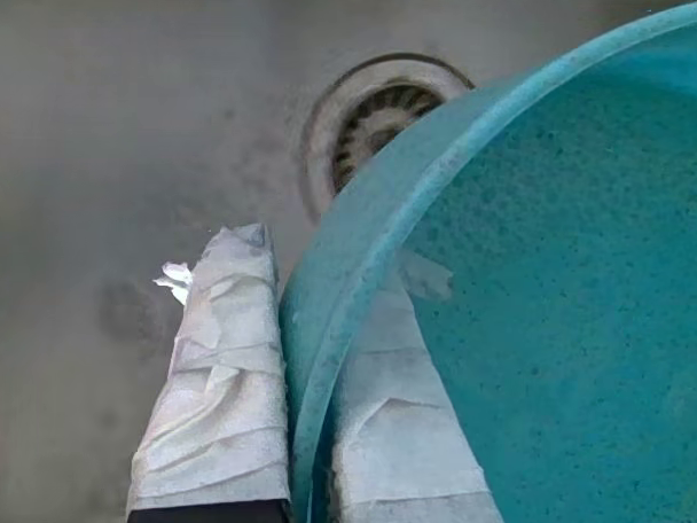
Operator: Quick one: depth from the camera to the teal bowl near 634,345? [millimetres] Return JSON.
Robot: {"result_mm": 162}
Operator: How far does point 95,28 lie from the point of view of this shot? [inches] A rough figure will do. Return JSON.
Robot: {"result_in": 14}
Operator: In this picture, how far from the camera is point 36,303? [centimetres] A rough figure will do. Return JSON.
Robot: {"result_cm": 37}
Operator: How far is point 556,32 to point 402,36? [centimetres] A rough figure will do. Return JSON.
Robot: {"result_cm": 9}
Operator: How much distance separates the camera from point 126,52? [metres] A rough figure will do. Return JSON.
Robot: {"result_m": 0.37}
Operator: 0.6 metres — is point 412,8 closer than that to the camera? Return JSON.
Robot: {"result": true}
